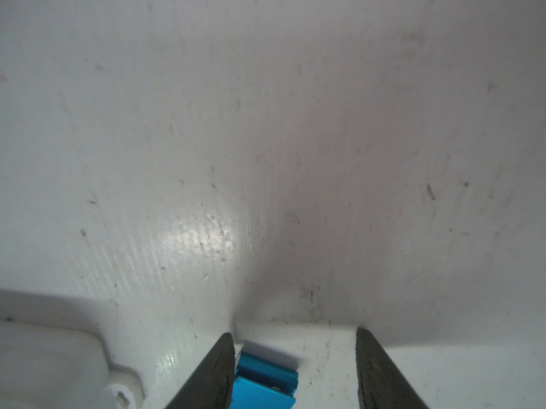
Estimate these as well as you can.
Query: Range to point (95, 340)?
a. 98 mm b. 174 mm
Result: a
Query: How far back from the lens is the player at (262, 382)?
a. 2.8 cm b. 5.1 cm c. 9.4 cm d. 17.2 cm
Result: c
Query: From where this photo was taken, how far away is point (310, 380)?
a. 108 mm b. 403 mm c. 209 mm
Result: a
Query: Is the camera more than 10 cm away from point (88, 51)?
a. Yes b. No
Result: b
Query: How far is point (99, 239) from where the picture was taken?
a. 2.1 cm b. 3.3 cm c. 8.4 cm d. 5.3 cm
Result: c
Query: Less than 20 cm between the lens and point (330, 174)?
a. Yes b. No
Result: a
